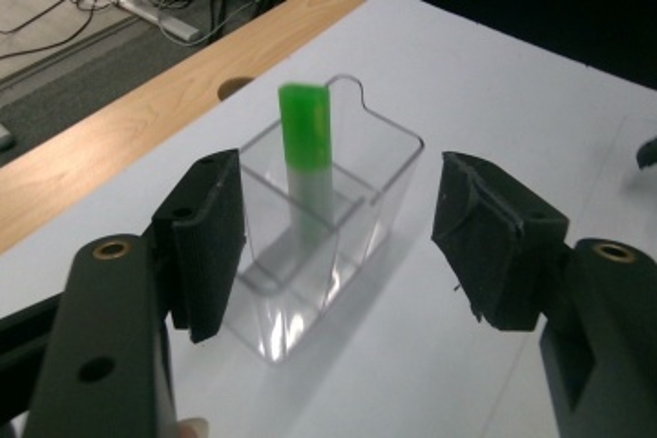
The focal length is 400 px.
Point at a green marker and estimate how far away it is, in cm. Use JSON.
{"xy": [303, 99], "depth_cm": 18.1}
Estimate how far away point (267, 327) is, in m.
0.20
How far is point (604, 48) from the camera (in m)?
0.64
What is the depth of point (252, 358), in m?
0.23
